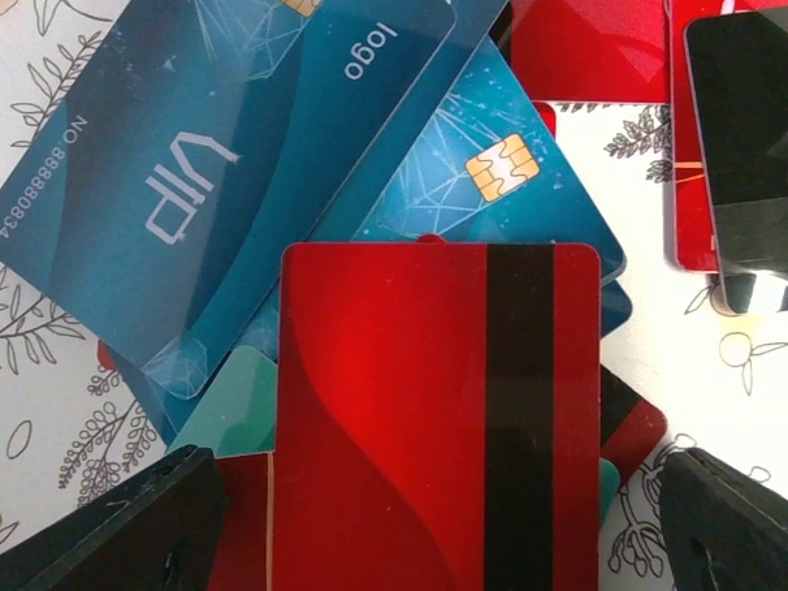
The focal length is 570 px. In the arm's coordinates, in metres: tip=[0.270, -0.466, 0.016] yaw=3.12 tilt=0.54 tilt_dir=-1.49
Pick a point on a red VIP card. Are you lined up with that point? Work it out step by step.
Red VIP card: pixel (438, 431)
Spot straight below the gripper: (442, 480)
Error right in the image ≈ 0.000 m
Error up in the image ≈ 0.010 m
Image right, in the arm's axes = (cos(yaw), sin(yaw)) = (cos(3.12), sin(3.12)) = (-1.000, 0.022)
Image up, in the arm's axes = (-sin(yaw), cos(yaw)) = (-0.022, -1.000)
Move = error right × image right + error up × image up = 0.000 × (-1.000, 0.022) + 0.010 × (-0.022, -1.000) = (0.000, -0.010) m
Target = tip + move = (0.270, -0.466) + (0.000, -0.010) = (0.270, -0.476) m
Distance to move = √(0.000² + (-0.010)²) = 0.010 m
Lined up (within 0.02 m)? 0.010 < 0.02, so yes
